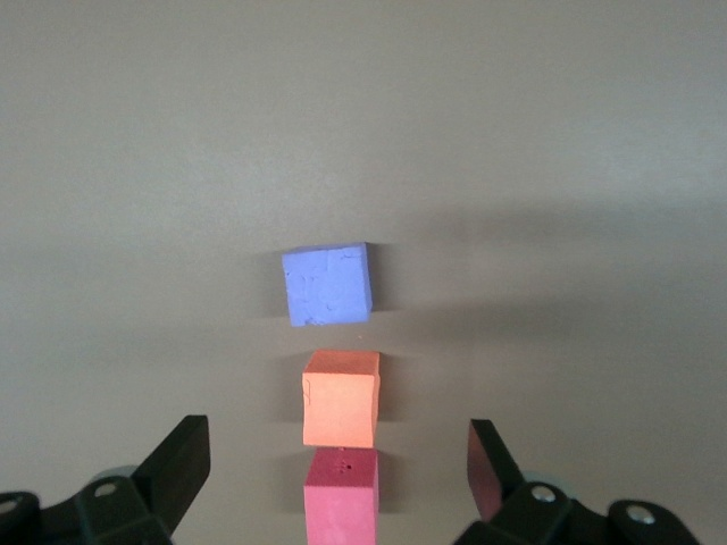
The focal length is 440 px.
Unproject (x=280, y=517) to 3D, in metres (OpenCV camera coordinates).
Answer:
(-0.089, 0.245, 0.447)

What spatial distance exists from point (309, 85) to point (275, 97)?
3.1 cm

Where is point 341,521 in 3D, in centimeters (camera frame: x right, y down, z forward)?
(-2.2, 21.1, 37.8)

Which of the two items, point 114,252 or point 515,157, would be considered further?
point 114,252

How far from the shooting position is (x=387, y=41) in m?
0.365

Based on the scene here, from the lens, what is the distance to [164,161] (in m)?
0.395

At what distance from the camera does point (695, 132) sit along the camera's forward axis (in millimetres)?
359

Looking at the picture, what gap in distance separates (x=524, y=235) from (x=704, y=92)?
0.180 metres

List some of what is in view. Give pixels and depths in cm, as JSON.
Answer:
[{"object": "pinkish-red cube", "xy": [340, 506], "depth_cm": 37.6}, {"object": "purple-blue cube", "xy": [326, 285], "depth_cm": 34.4}, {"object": "orange block", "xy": [340, 397], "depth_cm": 36.5}]

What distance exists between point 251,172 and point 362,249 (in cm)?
12.9

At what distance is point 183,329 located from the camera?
1.381 feet

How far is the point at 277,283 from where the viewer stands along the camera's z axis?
40.7cm

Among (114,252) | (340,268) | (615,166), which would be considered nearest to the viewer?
(340,268)

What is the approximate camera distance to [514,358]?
1.317 ft

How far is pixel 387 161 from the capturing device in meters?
0.381

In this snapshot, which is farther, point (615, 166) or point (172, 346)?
point (172, 346)

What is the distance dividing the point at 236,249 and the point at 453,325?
0.210m

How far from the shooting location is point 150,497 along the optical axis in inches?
4.43
